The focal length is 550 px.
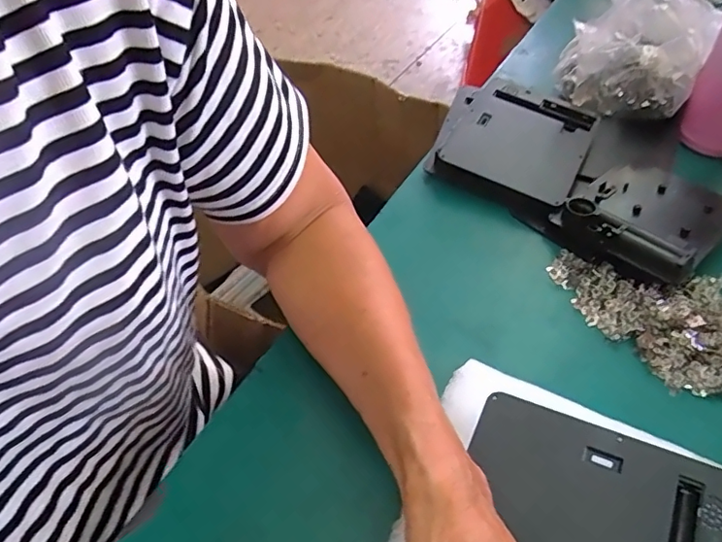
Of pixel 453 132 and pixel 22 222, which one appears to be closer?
pixel 22 222

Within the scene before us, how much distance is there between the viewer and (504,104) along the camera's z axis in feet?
1.664

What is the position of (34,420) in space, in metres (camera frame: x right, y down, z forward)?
(-0.145, 0.067, 0.272)

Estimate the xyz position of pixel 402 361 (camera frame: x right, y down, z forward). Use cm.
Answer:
(2.3, 4.7, 28.9)

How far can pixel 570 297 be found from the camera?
394 millimetres

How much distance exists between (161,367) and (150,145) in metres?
0.131

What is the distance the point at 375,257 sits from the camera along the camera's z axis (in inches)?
13.67

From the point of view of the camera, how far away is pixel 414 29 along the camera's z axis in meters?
2.356

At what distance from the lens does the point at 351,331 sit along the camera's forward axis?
313 mm

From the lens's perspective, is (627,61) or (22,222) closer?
(22,222)

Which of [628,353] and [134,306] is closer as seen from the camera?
[134,306]

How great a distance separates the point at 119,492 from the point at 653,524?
0.303m

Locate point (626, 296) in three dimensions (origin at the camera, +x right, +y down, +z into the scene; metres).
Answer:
(0.191, 0.019, 0.378)

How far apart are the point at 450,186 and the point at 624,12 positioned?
0.790 feet

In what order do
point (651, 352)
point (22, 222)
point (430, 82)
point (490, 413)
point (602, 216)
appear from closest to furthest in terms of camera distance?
point (22, 222) → point (490, 413) → point (651, 352) → point (602, 216) → point (430, 82)

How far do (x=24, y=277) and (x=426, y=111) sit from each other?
686mm

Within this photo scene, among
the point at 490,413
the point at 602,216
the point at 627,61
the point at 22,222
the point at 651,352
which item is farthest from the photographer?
the point at 627,61

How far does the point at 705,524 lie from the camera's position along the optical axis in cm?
25.6

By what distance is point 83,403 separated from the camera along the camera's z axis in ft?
0.958

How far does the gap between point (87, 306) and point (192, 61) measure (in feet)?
0.382

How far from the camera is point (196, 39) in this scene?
25.2 cm

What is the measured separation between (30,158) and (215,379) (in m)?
0.287

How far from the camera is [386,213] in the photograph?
470 millimetres
